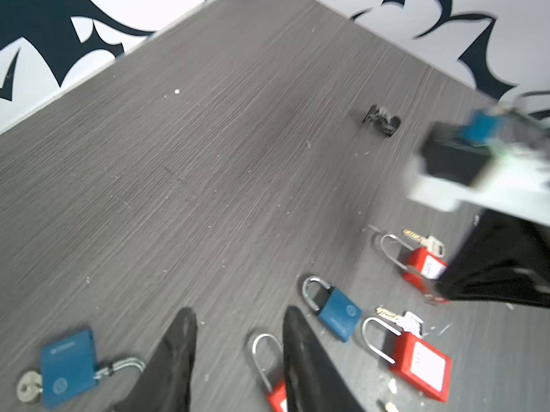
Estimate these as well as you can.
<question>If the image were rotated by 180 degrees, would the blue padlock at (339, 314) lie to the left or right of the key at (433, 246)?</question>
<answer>Right</answer>
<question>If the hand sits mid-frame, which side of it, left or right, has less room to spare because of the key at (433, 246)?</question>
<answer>Right</answer>
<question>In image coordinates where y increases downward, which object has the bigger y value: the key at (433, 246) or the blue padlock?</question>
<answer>The blue padlock</answer>
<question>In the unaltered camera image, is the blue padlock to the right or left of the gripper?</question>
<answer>Right</answer>
